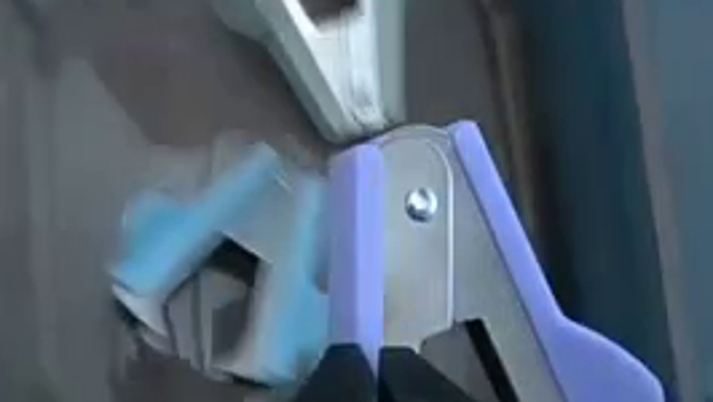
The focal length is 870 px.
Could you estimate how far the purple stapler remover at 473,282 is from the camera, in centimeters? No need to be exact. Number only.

13

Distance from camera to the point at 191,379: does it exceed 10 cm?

yes

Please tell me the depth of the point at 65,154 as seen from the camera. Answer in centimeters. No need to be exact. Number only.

21

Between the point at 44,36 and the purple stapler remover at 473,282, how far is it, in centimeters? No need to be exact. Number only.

14

